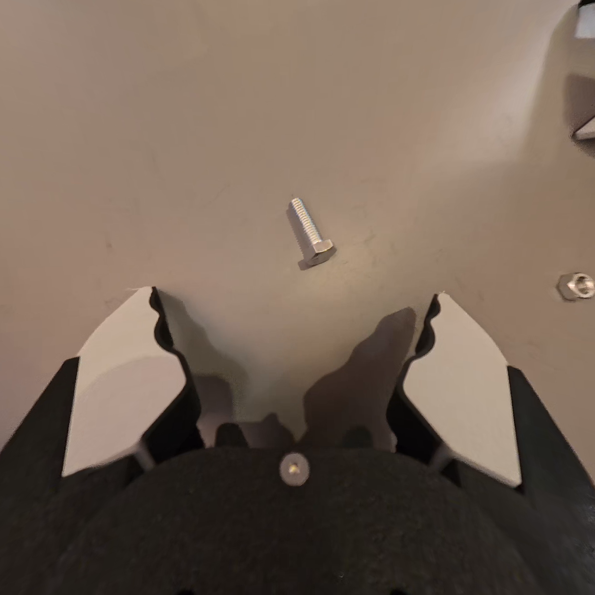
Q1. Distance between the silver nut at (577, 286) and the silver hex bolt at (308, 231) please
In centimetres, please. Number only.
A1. 18.0

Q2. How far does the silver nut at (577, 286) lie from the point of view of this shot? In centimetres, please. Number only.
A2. 16.3

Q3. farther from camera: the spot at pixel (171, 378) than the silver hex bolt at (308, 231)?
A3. no

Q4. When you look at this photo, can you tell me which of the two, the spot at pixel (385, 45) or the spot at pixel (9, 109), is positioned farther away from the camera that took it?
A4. spot at pixel (385, 45)

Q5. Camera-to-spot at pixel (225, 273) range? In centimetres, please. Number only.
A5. 13.9

